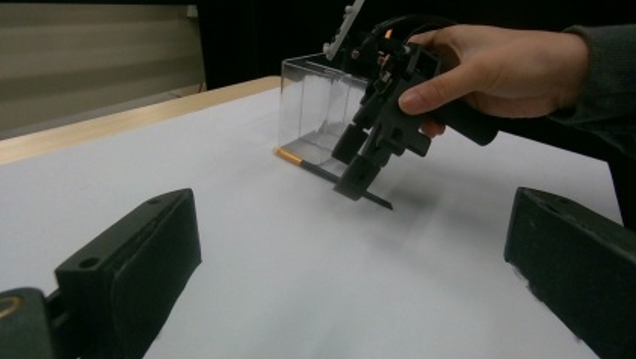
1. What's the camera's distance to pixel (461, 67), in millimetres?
224 millimetres, roughly.
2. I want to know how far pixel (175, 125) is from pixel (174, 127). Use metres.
Roughly 0.007 metres in a straight line.
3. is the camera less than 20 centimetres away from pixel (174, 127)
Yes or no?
no
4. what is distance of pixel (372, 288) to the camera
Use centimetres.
That's 22.8 centimetres.
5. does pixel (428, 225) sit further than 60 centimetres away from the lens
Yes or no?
no
